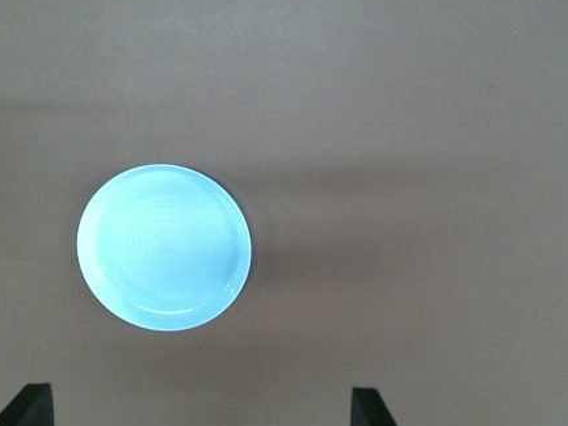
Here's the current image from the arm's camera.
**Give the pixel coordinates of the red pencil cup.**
I can't answer that: there isn't a red pencil cup in the photo.

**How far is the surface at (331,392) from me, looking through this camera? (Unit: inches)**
Approximately 23.5in.

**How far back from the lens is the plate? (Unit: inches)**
Looks like 21.4in.

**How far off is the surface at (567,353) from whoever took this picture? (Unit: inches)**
Looks like 23.6in.

